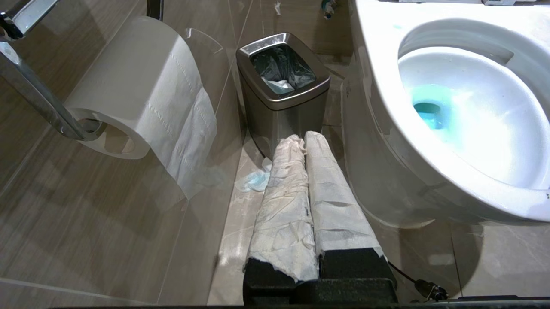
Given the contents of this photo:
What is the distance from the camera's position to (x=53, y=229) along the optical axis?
0.242 m

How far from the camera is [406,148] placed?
415 millimetres

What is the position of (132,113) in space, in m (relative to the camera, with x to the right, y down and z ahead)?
(-0.101, -0.031, 0.197)

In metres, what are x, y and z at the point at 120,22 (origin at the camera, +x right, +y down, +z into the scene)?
(-0.165, -0.143, 0.295)

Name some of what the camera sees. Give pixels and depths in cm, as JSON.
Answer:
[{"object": "toilet paper roll", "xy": [142, 89], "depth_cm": 20.7}, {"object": "bowl", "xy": [377, 85], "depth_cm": 47.6}]

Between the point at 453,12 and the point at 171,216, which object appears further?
the point at 453,12

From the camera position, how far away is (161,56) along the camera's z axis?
0.728 feet

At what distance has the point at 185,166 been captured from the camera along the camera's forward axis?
274 mm

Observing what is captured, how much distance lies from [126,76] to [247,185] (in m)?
0.661

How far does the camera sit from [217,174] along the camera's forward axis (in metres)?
0.688

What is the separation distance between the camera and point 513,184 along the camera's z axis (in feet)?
1.579

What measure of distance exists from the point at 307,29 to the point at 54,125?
1.051 metres

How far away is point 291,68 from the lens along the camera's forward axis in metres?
0.792

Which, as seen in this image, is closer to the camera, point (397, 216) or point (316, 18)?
point (397, 216)

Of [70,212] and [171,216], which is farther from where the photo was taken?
[171,216]

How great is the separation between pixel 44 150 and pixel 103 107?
89 millimetres

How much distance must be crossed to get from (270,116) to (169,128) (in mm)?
454

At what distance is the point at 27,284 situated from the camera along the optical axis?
22.4 cm
